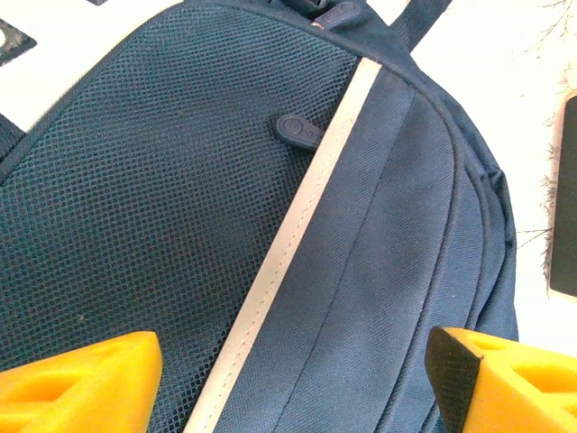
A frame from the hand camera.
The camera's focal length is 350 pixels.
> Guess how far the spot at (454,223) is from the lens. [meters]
0.145 m
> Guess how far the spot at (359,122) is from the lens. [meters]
0.149 m
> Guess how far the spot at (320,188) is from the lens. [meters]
0.139 m
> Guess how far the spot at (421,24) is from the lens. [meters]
0.242 m
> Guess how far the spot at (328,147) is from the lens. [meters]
0.144 m
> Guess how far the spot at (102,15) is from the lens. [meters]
0.157 m
